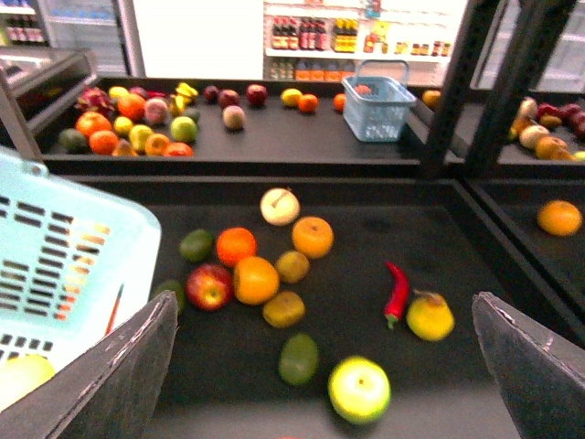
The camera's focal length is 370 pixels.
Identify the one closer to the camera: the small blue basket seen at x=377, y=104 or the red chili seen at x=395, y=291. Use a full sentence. Between the small blue basket seen at x=377, y=104 and the red chili seen at x=395, y=291, the one more in the foreground is the red chili.
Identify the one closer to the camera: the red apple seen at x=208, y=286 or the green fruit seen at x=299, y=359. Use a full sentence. Between the red apple seen at x=208, y=286 and the green fruit seen at x=299, y=359, the one more in the foreground is the green fruit.
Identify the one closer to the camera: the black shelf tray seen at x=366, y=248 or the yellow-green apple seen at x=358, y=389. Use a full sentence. Between the black shelf tray seen at x=366, y=248 and the yellow-green apple seen at x=358, y=389, the one more in the foreground is the yellow-green apple.
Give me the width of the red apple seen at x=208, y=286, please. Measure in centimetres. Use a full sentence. The breadth of the red apple seen at x=208, y=286 is about 8.0 cm.
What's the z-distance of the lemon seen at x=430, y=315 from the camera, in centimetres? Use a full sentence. The distance from the camera to the lemon seen at x=430, y=315 is 60.4 cm.
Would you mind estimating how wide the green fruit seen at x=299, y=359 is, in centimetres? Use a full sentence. The physical width of the green fruit seen at x=299, y=359 comes out to 6.0 cm.
